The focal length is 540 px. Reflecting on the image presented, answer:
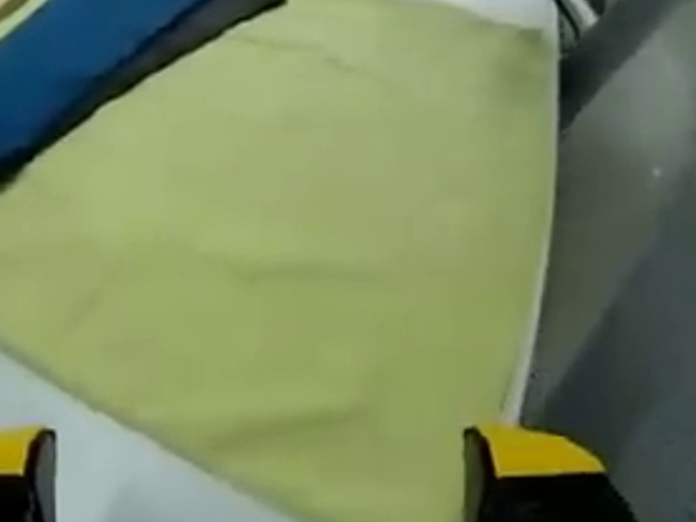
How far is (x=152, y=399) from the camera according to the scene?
0.540 ft

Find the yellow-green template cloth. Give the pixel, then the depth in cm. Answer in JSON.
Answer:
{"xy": [291, 223], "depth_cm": 22.2}

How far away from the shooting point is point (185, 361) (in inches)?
6.90

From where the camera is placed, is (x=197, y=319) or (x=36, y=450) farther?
(x=197, y=319)

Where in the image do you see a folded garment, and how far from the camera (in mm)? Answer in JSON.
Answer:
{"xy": [46, 56], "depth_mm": 269}

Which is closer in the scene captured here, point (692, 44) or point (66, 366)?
point (66, 366)

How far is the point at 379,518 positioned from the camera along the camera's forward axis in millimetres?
153

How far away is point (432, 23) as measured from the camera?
358 millimetres

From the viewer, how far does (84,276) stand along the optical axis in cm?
18.9

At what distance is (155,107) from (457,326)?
186mm

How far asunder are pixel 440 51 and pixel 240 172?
0.582 feet

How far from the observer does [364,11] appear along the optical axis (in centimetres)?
35.8

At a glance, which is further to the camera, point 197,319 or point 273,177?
point 273,177

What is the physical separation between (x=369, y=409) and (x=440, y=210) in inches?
4.00

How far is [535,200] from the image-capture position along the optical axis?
25.4 cm

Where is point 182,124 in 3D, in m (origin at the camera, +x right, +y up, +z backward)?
(-0.082, 0.067, -0.251)

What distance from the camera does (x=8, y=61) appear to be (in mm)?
263

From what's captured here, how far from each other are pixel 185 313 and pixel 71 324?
0.042 metres

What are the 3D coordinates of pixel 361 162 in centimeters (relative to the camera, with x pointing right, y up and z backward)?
(0.7, 4.6, -25.2)
